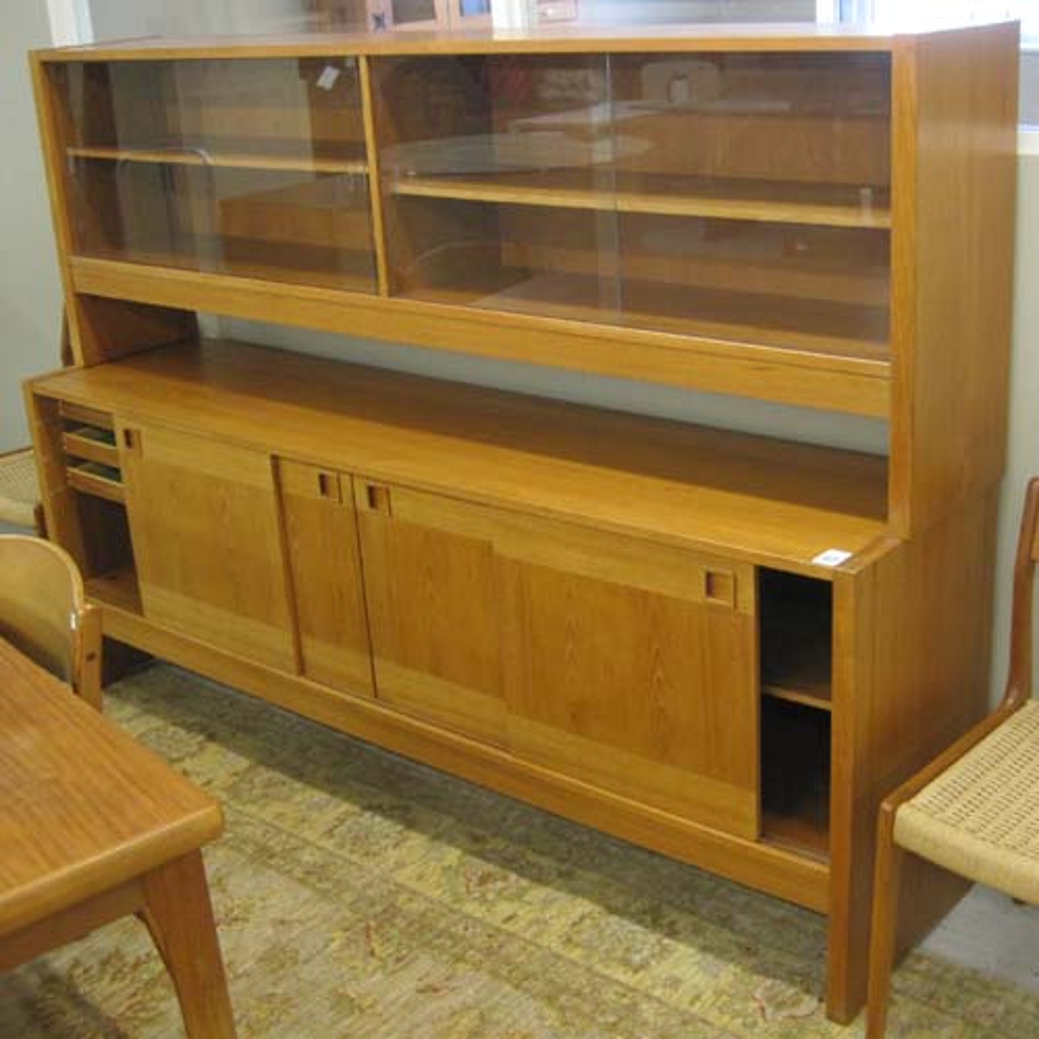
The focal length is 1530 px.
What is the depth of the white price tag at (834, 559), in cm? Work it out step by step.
Edges: (814, 557), (849, 560)
True size ~ 5.1 cm
Apparent size = sqrt((849 - 814)**2 + (560 - 557)**2) = 35 px
Distance from the camera = focal length * true size / apparent size = 1530 * 5.1 / 35 = 222.9 cm
